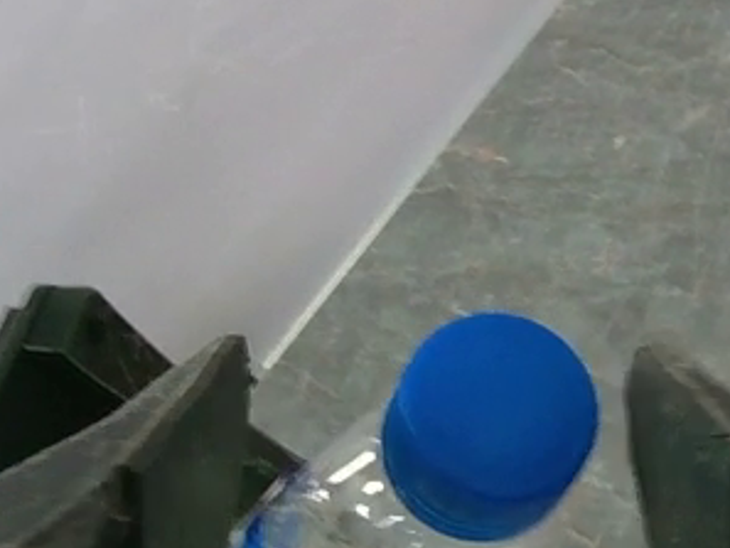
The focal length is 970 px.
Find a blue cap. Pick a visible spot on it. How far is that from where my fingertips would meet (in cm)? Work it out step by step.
Where the fingertips would meet: pixel (436, 363), depth ≈ 14.9 cm
Blue cap: pixel (490, 418), depth ≈ 13.1 cm
Forward = object depth − fingertip depth = 13.1 − 14.9 = -1.8 cm
Right of the fingertips ≈ 0.8 cm
Down from the fingertips ≈ 0.5 cm
Distance = √(forward² + right² + down²) = √((-1.8)² + 0.8² + 0.5²) = 2.0 cm
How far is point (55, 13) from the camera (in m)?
0.629
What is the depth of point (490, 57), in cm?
80.7
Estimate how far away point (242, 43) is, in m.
0.700
